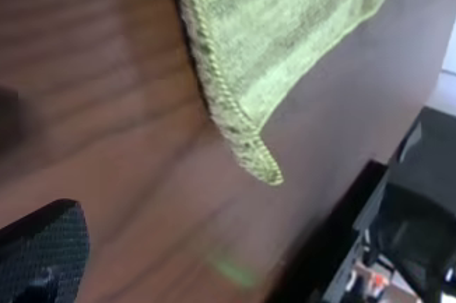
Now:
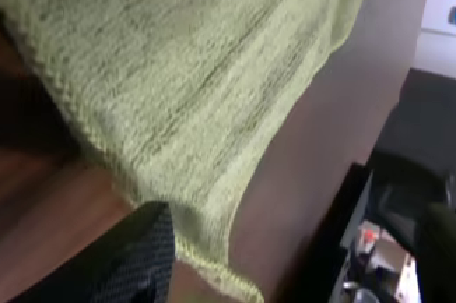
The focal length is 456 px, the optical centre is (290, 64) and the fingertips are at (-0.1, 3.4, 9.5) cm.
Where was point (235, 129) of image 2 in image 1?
[276, 40]
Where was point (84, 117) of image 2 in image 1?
out of view
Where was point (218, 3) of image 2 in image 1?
out of view
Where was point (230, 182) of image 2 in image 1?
[266, 87]
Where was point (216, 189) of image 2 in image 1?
[255, 85]
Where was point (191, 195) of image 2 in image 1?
[235, 78]
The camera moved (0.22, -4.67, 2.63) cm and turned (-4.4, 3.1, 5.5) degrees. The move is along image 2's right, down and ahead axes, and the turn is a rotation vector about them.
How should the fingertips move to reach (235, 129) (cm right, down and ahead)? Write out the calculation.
Same point in image 1: (276, 40)
Lens distortion: small
Corrected for the turn = (276, 40) rotated by (4.4, -3.1, -5.5) degrees = (247, 7)
Parallax in y = 7 − 129 = -122 px
Pixels from centre = 7 − 64 = -57 px
Depth = (focal length × move down − pixels from centre × move ahead) ÷ parallax = (456 × (-4.67) − (-57) × 2.63) ÷ (-122) = (-2129.52 − (-149.91)) ÷ (-122) = -1979.61 ÷ (-122) = 16.2 cm
Right of the camera = (x − centre x) × depth ÷ focal length = (235 − 290) × 16.2 ÷ 456 = -2.0 cm
Down from the camera = (y − centre y) × depth ÷ focal length = (129 − 64) × 16.2 ÷ 456 = 2.3 cm
Offset = (right, down, depth) − fingertips = (-2.0, 2.3, 16.2) − (-0.1, 3.4, 9.5) = (-1.9, -1.1, 6.7) cm
Would the fingertips close on that exact spot? no
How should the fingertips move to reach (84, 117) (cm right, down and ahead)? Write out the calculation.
Same point in image 1: out of view, so can't triangulate
Depth by eye ≈ 8.8 cm
Right of the camera = (x − centre x) × depth ÷ focal length = (84 − 290) × 8.8 ÷ 456 = -4.0 cm
Down from the camera = (y − centre y) × depth ÷ focal length = (117 − 64) × 8.8 ÷ 456 = 1.0 cm
Offset = (right, down, depth) − fingertips = (-4.0, 1.0, 8.8) − (-0.1, 3.4, 9.5) = (-3.9, -2.4, -0.7) cm
Would the fingertips close on that exact spot? no
